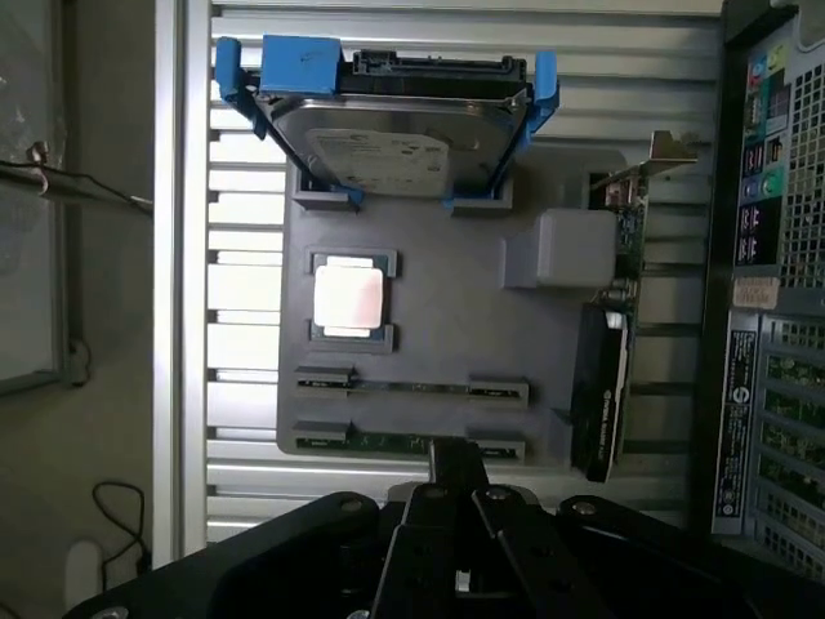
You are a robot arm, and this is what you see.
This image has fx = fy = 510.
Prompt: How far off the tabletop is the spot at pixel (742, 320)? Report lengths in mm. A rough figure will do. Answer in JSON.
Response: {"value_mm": 22}

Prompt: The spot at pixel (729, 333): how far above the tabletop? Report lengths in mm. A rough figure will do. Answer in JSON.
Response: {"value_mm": 22}

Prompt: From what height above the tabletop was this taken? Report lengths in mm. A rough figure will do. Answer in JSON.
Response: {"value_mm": 339}

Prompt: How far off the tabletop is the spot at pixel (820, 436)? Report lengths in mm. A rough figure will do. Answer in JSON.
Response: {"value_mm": 74}

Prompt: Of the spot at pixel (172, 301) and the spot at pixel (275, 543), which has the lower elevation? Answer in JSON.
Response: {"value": "spot at pixel (172, 301)"}

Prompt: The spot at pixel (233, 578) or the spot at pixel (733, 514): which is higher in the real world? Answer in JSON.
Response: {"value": "spot at pixel (233, 578)"}

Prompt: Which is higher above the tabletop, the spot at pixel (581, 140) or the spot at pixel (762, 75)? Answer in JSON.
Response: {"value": "spot at pixel (762, 75)"}

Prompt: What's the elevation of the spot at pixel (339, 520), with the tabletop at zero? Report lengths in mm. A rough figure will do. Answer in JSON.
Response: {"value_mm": 243}

